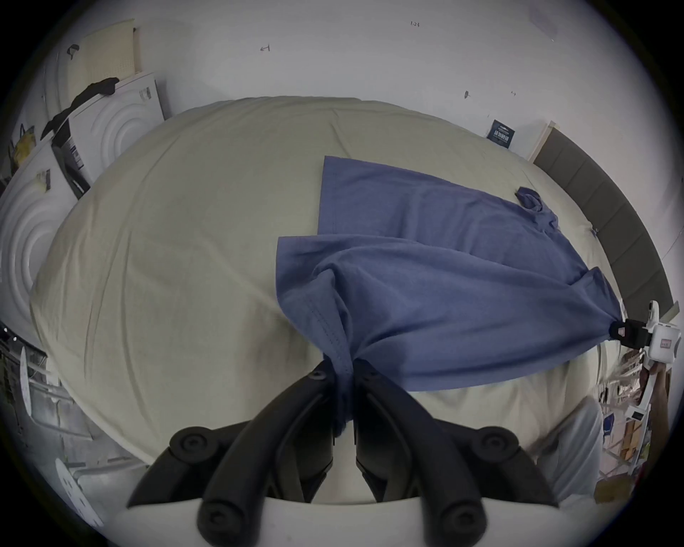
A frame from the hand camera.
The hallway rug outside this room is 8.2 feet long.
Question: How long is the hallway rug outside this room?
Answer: 8.2 feet

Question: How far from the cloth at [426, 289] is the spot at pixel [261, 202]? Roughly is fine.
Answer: Close to 220 mm.

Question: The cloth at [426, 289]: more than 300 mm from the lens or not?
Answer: no

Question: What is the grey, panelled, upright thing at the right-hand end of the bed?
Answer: A headboard

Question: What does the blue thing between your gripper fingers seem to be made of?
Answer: Soft fabric

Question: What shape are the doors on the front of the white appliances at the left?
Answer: Round

